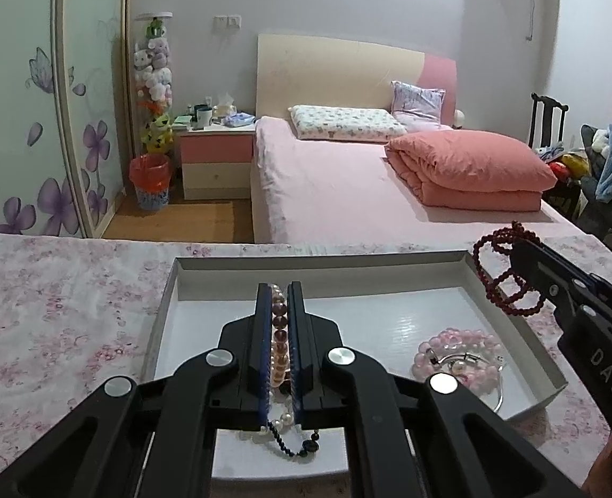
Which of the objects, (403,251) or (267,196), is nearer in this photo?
(403,251)

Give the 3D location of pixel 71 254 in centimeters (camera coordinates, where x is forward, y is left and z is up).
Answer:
(32.7, 28.3, -1.4)

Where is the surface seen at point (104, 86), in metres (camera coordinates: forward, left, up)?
(1.425, 1.127, 0.888)

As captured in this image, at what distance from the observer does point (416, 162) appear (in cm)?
131.3

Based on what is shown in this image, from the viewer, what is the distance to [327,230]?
3.370 feet

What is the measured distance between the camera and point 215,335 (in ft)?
0.889

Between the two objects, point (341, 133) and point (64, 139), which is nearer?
point (64, 139)

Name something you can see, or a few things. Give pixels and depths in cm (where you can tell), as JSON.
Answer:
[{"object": "tray", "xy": [525, 334], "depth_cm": 25.8}, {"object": "pearl bracelet", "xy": [279, 347]}]

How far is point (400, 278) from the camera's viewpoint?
0.346 metres

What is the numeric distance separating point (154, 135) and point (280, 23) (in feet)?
3.576

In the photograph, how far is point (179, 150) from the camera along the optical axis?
188.4 centimetres

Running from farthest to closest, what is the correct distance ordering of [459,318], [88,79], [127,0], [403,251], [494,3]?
[494,3] → [127,0] → [88,79] → [403,251] → [459,318]

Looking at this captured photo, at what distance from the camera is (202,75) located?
1.830 metres

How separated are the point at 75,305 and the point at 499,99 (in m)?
3.043

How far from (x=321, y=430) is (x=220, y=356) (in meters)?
0.170

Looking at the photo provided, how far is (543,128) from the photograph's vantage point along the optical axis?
6.488 feet

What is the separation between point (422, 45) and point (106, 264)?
2.434m

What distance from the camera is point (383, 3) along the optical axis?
173.7cm
